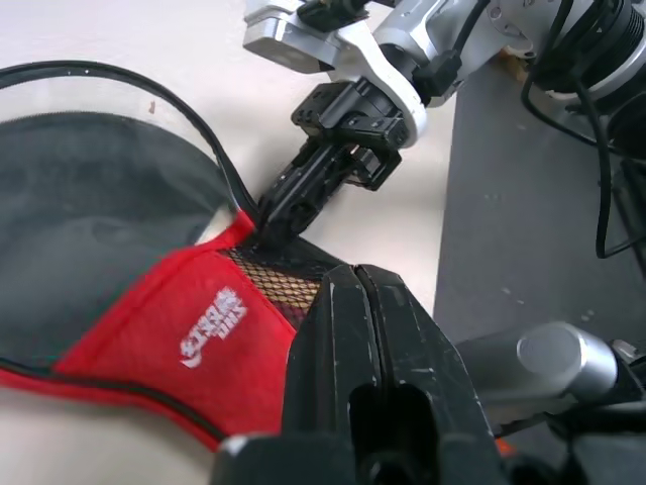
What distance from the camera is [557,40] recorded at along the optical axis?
0.770ft

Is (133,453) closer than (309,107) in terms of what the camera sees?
Yes

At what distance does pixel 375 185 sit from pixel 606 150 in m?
0.152

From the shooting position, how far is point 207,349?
183mm

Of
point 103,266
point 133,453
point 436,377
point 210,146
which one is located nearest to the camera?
point 436,377

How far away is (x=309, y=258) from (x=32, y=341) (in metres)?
0.139

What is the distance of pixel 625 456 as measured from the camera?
0.169 feet

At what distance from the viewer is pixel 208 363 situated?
18.1 centimetres

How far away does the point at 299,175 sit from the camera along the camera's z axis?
0.227 m

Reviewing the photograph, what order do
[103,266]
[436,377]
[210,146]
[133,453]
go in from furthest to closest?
[210,146] > [103,266] > [133,453] > [436,377]

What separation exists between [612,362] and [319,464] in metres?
0.451

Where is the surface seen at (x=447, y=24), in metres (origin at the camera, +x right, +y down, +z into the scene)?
(0.076, -0.132, 0.238)

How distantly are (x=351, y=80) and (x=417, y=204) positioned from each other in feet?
0.330

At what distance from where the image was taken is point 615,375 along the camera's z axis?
38.1 centimetres

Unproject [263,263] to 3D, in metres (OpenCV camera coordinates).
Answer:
(-0.032, 0.011, 0.222)

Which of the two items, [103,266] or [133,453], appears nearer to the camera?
[133,453]

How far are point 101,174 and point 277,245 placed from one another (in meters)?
0.115

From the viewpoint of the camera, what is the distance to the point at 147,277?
0.625 ft

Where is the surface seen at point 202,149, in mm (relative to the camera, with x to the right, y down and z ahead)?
(-81, -64, 267)

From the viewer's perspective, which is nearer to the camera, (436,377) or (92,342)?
(436,377)

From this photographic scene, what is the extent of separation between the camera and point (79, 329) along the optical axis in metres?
0.184

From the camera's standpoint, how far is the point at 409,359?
0.062 metres

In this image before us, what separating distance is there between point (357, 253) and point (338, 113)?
0.267 feet
